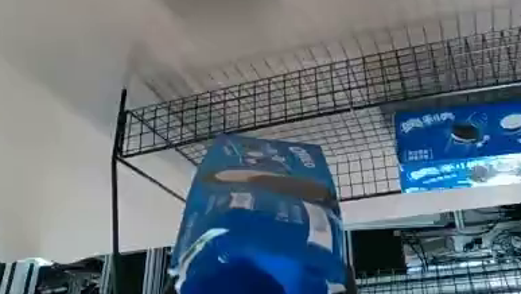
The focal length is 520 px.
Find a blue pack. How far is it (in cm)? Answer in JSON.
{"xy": [259, 239], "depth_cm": 14.3}
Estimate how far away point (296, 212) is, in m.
0.160
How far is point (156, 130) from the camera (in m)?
0.503
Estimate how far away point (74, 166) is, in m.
0.580
